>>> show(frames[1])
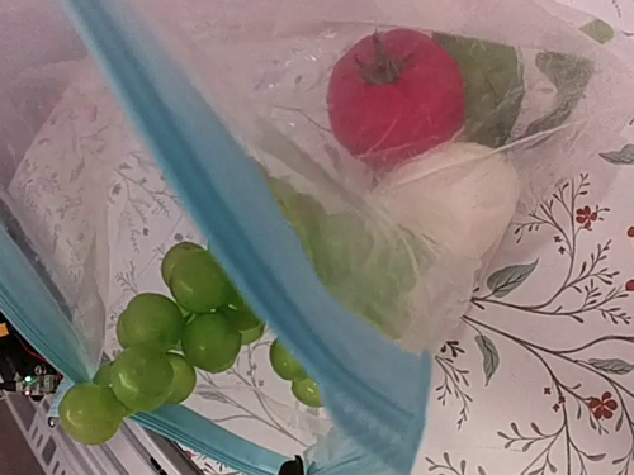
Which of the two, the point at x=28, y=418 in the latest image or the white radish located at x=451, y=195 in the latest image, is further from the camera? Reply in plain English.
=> In terms of distance to the camera, between the point at x=28, y=418 in the latest image and the white radish located at x=451, y=195 in the latest image the larger belongs to the point at x=28, y=418 in the latest image.
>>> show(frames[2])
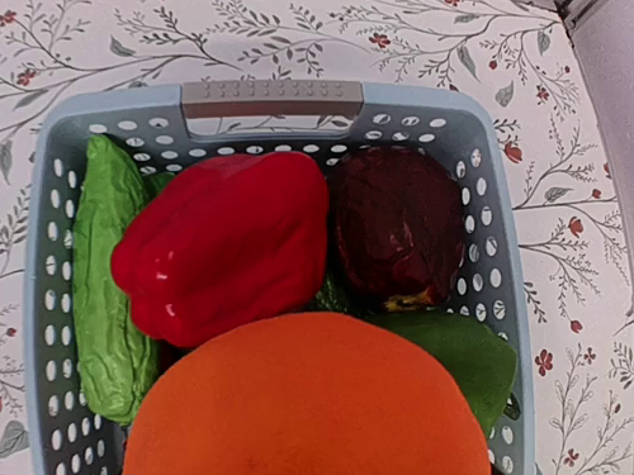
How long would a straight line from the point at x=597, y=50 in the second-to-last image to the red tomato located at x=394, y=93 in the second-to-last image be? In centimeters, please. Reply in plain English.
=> In the real scene, the point at x=597, y=50 in the second-to-last image and the red tomato located at x=394, y=93 in the second-to-last image are separated by 14.7 cm, point to point.
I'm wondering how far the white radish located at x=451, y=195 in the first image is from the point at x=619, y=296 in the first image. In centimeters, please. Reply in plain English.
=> The straight-line distance between the point at x=619, y=296 in the first image and the white radish located at x=451, y=195 in the first image is 11.1 cm.
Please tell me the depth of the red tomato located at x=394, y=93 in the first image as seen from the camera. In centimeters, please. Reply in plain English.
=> The red tomato located at x=394, y=93 in the first image has a depth from the camera of 26.1 cm.
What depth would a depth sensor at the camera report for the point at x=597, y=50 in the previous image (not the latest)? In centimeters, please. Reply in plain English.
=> The distance from the camera to the point at x=597, y=50 in the previous image (not the latest) is 23.1 cm.
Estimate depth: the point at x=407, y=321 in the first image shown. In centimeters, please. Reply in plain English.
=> The distance between the lens and the point at x=407, y=321 in the first image shown is 22.1 cm.
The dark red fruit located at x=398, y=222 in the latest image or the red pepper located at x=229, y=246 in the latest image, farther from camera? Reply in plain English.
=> Of the dark red fruit located at x=398, y=222 in the latest image and the red pepper located at x=229, y=246 in the latest image, the more distant from the viewpoint is the dark red fruit.
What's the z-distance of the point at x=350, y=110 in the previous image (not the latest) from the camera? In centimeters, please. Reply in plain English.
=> The range from the camera to the point at x=350, y=110 in the previous image (not the latest) is 27.1 cm.
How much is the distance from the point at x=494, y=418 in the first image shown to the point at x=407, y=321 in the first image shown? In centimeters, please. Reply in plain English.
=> Between the point at x=494, y=418 in the first image shown and the point at x=407, y=321 in the first image shown, the distance is 7.1 cm.
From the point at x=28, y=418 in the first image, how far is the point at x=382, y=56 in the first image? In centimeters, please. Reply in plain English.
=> Measured in 3D, the distance from the point at x=28, y=418 in the first image to the point at x=382, y=56 in the first image is 43.3 cm.
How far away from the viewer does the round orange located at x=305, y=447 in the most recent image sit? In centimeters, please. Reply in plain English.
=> The depth of the round orange located at x=305, y=447 in the most recent image is 6.1 cm.
